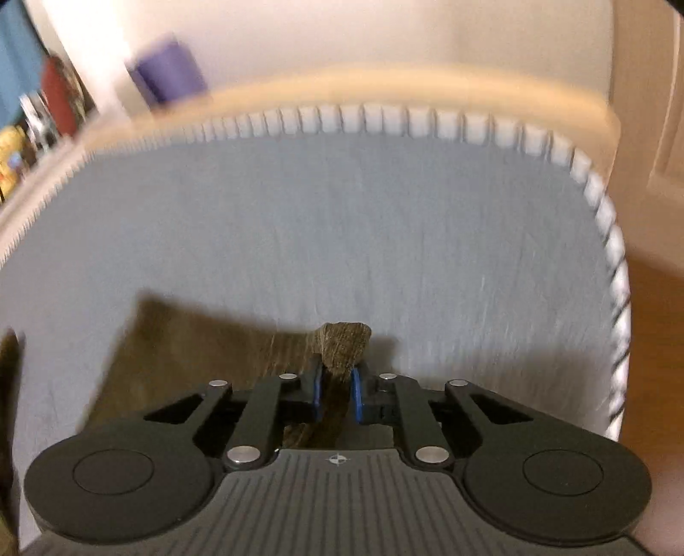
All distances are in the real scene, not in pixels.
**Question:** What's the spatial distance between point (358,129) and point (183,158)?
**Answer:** about 30.8 centimeters

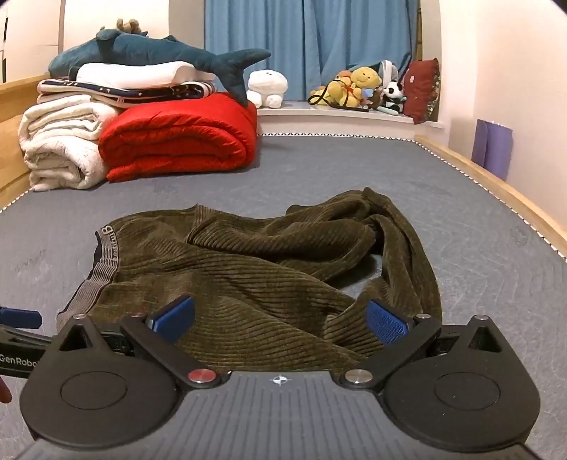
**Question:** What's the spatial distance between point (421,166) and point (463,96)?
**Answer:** about 76.5 centimeters

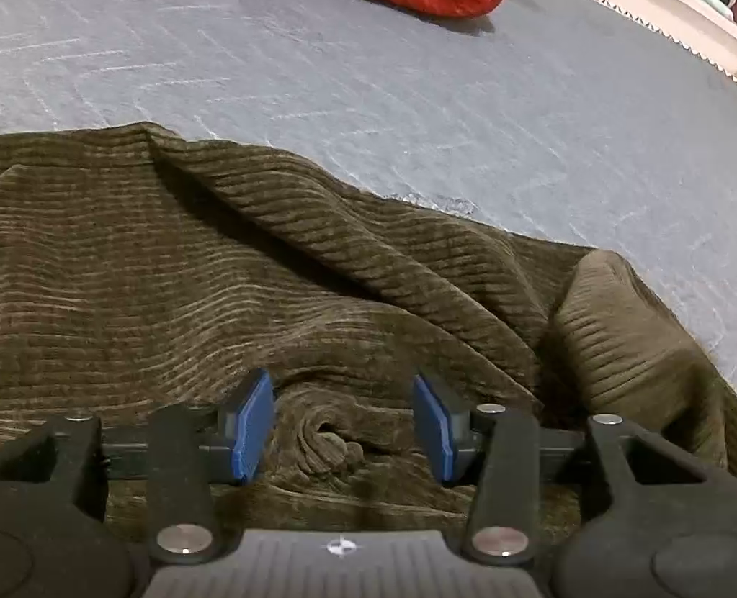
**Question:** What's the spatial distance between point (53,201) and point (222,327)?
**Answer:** about 14.4 centimeters

